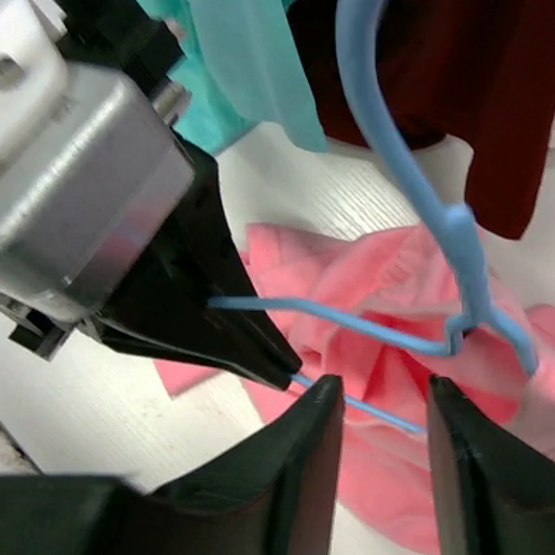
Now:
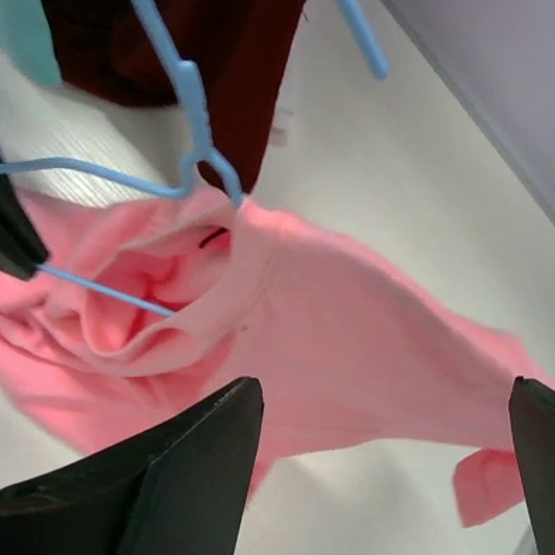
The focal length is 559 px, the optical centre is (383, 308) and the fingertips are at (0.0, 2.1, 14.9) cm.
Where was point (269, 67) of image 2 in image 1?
[545, 83]
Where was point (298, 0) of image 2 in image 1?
out of view
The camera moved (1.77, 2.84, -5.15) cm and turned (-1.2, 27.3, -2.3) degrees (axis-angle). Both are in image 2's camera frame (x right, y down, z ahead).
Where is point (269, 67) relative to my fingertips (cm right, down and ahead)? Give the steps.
In image 1: (545, 83)
Lens distortion: small, but the parallax is too slight for a reliable depth
Estimated depth ≈ 34.3 cm
Right of the camera ≈ -7.1 cm
Down from the camera ≈ -15.0 cm
Offset = (right, down, depth) − fingertips = (-7.1, -15.0, 34.3) − (0.0, 2.1, 14.9) = (-7.1, -17.1, 19.4) cm
Would the fingertips close on that exact spot? no
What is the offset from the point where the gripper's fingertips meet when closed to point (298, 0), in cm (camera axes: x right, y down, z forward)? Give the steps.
In image 1: out of view, so can't triangulate
Estimated depth ≈ 30.7 cm
Right of the camera ≈ -4.7 cm
Down from the camera ≈ -17.1 cm
Offset = (right, down, depth) − fingertips = (-4.7, -17.1, 30.7) − (0.0, 2.1, 14.9) = (-4.7, -19.2, 15.8) cm
Would the fingertips close on that exact spot? no
